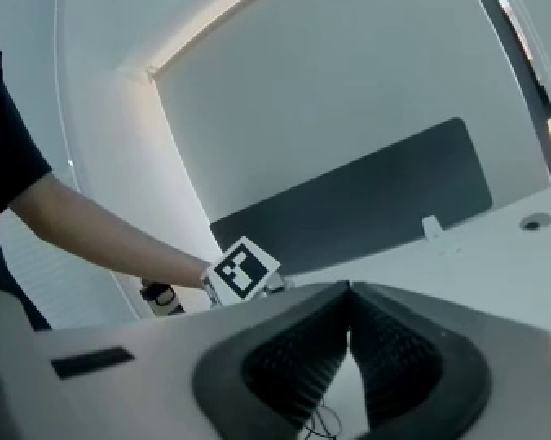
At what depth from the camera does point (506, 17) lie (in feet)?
1.309

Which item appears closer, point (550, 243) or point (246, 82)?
point (550, 243)

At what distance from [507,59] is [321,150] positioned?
67.0cm

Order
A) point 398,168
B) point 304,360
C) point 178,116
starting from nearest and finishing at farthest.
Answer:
point 304,360, point 398,168, point 178,116

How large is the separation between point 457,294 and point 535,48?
0.847 meters

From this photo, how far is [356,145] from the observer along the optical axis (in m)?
0.710

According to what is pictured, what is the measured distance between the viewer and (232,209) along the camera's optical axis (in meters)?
1.032

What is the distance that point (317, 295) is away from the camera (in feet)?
0.332

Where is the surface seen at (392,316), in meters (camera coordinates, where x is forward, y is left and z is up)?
(0.076, -0.037, -0.034)

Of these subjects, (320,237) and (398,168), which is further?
(320,237)

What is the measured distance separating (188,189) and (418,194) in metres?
0.930

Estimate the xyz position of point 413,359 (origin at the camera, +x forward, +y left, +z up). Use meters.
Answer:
(0.066, -0.039, -0.046)

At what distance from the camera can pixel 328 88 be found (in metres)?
0.688

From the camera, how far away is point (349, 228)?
626mm

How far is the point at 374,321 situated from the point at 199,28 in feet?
3.847

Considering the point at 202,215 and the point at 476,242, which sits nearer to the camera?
the point at 476,242

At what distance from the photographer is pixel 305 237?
0.700m

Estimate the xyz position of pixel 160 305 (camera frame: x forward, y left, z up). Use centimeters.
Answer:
(65.8, 30.2, -22.6)

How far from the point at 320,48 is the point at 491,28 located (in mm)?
558

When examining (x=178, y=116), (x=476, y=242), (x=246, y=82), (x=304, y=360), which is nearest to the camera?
(x=304, y=360)

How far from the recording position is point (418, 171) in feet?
1.595

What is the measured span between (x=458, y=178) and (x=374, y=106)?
0.349 m

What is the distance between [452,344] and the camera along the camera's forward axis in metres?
0.054
